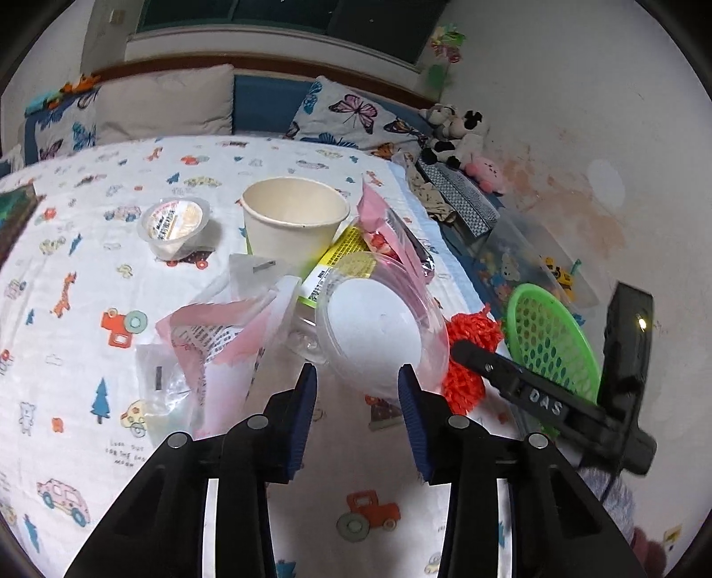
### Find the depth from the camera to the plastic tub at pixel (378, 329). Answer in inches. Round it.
7 inches

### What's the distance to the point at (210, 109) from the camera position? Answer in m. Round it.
0.73 metres

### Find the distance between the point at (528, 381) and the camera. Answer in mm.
128 millimetres

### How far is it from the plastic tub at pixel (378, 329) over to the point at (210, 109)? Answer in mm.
1075 millimetres

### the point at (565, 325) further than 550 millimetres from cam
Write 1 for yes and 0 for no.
0

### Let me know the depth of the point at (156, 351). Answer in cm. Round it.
15 centimetres

